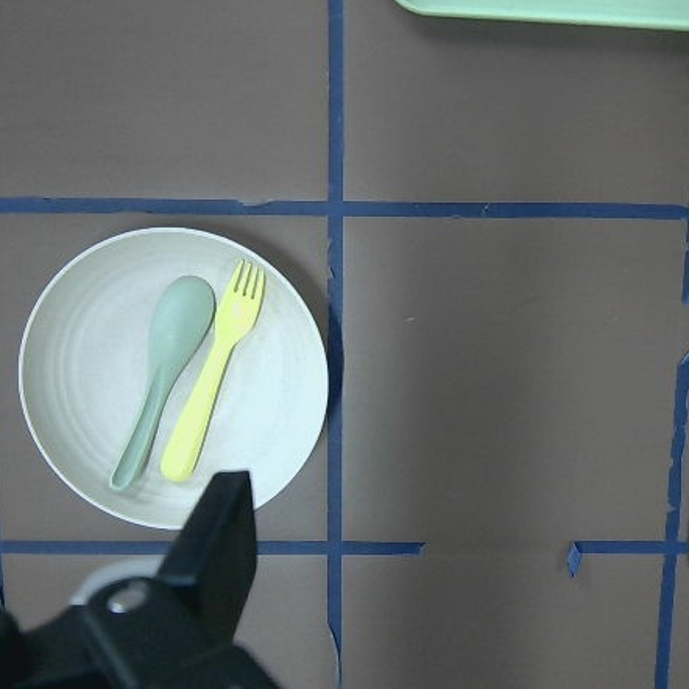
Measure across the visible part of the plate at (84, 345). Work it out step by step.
Actual size ≈ 20.2 cm
Edge pixels: (26, 415), (318, 336)
Apparent size = √((318 − 26)² + (415 − 336)²) = 302 px
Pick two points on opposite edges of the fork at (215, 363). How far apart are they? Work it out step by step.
Actual size ≈ 15.5 cm
Edge pixels: (168, 477), (256, 266)
Apparent size = √((256 − 168)² + (477 − 266)²) = 229 px
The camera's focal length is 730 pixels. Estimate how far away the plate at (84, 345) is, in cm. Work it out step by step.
Depth = focal length × actual size / apparent size = 730 × 20.2 / 302 = 48.8 cm
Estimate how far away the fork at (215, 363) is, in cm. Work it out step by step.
Depth = focal length × actual size / apparent size = 730 × 15.5 / 229 = 49.4 cm
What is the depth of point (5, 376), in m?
0.490
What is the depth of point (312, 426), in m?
0.487
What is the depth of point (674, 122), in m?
0.472
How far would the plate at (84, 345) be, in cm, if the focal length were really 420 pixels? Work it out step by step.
Depth = focal length × actual size / apparent size = 420 × 20.2 / 302 = 28.1 cm
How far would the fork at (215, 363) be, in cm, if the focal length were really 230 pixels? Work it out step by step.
Depth = focal length × actual size / apparent size = 230 × 15.5 / 229 = 15.6 cm
